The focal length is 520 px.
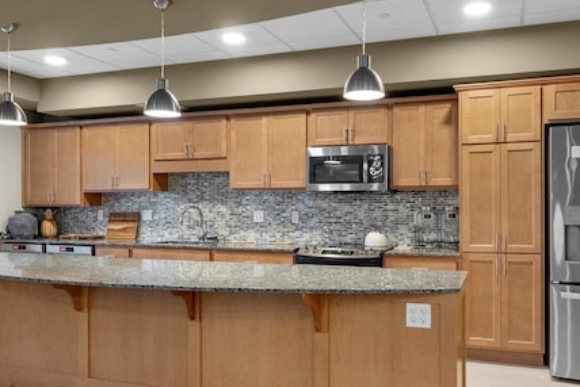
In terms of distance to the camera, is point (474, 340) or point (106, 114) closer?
point (474, 340)

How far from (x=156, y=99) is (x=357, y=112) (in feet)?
7.20

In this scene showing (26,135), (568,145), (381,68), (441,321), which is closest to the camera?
(441,321)

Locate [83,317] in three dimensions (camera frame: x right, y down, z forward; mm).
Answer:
(-1284, 775, 3240)

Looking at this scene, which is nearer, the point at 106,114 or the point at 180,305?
the point at 180,305

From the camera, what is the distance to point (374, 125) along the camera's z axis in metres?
4.92

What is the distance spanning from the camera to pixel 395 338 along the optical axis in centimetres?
253

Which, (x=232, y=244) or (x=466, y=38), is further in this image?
(x=232, y=244)

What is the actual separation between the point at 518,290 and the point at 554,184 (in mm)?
897

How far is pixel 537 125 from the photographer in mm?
4099

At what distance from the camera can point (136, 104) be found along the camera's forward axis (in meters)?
5.77

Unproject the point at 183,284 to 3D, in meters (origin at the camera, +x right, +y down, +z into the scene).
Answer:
(-0.53, 0.46, 2.60)

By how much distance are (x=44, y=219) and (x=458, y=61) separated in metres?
5.33

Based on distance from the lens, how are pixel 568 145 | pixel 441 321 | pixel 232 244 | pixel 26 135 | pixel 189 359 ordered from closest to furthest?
pixel 441 321, pixel 189 359, pixel 568 145, pixel 232 244, pixel 26 135

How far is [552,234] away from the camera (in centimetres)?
387

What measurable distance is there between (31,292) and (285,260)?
2252mm

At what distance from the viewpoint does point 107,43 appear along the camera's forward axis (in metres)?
4.38

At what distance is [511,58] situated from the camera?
4.19 m

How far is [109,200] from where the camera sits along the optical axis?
21.4ft

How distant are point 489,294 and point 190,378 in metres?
2.55

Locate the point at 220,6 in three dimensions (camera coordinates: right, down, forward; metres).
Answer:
(-0.42, -1.14, 3.22)

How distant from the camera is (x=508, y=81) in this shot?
4.23 meters

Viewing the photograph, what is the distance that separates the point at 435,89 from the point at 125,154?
350cm
